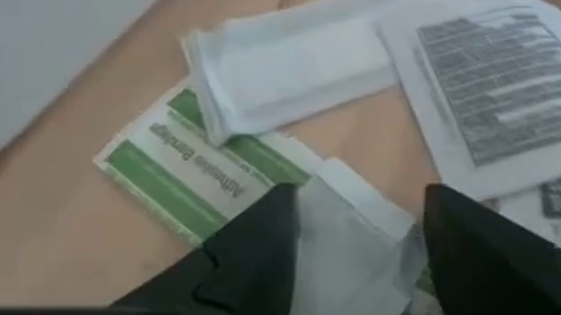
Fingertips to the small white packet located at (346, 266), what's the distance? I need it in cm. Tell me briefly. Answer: My estimate: 1.3 centimeters.
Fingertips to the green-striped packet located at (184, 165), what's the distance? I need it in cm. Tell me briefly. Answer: My estimate: 4.2 centimeters.
